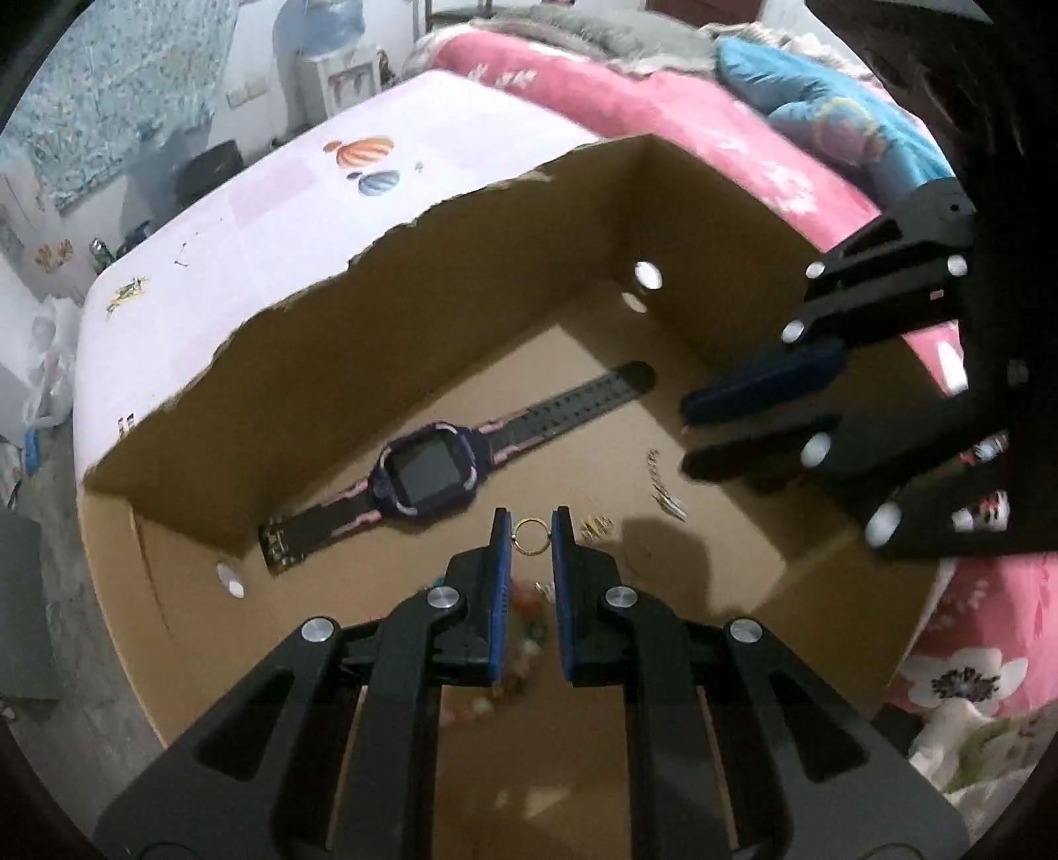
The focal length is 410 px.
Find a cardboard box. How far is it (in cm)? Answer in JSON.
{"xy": [490, 305], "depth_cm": 19.2}
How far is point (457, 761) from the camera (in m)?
0.137
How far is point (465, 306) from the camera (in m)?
0.179
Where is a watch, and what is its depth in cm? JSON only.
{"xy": [428, 473], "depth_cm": 18.3}
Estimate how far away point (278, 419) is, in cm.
14.1
